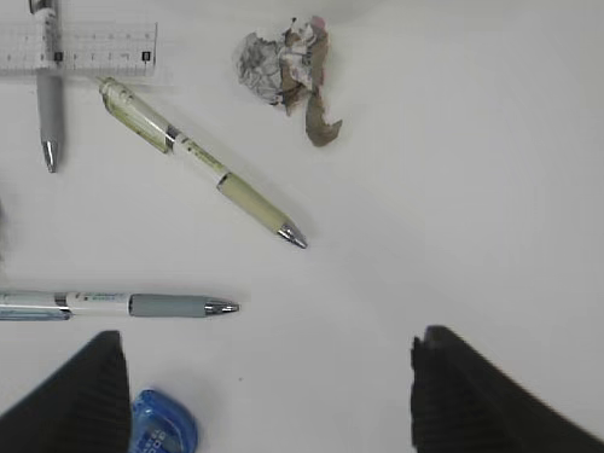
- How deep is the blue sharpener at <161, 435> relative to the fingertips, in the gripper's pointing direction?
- Approximately 12.2 cm.
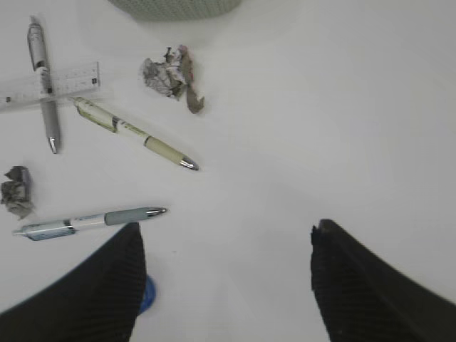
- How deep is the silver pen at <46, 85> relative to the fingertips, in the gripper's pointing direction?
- Approximately 24.7 cm.
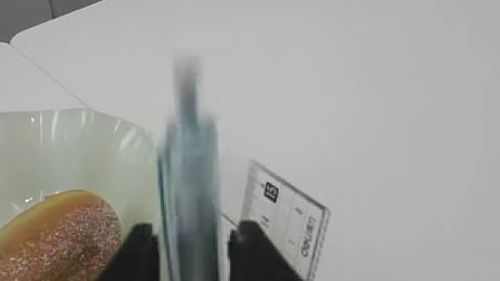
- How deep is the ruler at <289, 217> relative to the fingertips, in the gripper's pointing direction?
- Approximately 2.9 cm.
